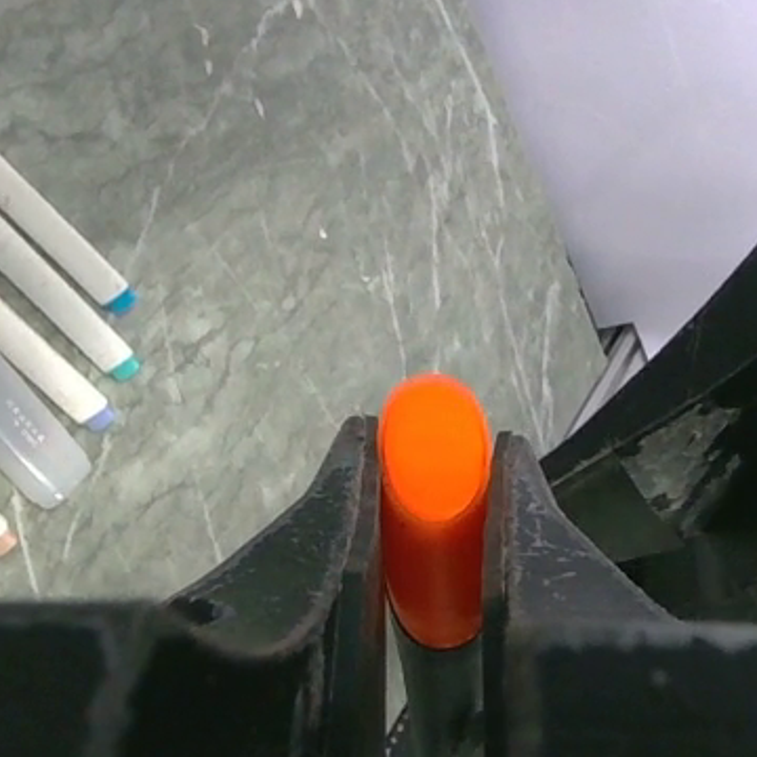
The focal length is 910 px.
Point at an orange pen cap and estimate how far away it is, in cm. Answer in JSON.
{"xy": [434, 419], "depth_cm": 12.7}
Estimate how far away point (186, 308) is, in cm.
37.0
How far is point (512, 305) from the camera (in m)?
0.609
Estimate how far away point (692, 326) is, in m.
0.172
